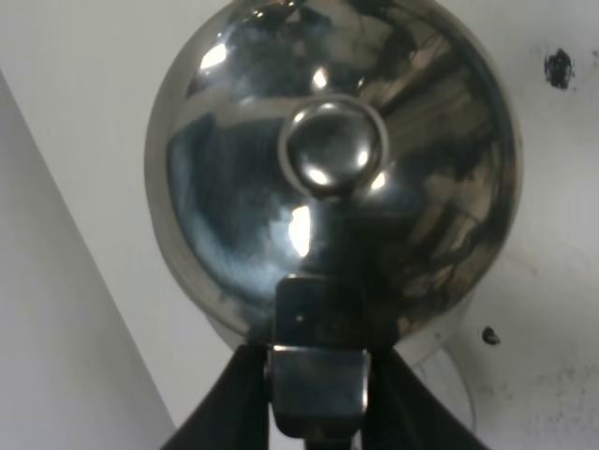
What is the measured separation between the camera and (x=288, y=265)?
94 mm

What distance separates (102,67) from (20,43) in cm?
8.6

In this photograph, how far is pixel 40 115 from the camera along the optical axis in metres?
0.40

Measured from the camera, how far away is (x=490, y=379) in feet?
0.82

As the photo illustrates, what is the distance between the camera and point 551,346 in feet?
0.75

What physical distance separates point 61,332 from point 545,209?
0.38 metres

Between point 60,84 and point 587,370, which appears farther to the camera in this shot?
point 60,84

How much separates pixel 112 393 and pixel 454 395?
31.3 centimetres

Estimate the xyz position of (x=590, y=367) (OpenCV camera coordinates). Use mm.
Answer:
(112, 55, 220)

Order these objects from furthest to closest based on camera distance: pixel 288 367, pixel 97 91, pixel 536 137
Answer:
1. pixel 97 91
2. pixel 536 137
3. pixel 288 367

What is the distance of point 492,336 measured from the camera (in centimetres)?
24.1

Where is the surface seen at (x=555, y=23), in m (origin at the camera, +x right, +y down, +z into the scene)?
(0.088, -0.069, 0.198)

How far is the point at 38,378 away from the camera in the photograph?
437 mm

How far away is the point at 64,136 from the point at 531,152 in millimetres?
303

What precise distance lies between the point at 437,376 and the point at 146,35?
0.758 ft

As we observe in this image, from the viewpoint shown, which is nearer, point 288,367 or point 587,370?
point 288,367

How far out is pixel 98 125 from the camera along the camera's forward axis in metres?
0.36

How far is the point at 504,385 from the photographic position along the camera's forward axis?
246 millimetres

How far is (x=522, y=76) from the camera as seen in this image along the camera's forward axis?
0.680ft

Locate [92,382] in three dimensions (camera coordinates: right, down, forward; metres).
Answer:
(-0.166, 0.128, 0.464)

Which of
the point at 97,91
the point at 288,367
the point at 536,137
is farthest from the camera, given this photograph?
the point at 97,91

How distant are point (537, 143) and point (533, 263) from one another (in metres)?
0.05

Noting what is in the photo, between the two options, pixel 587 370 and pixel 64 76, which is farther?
pixel 64 76
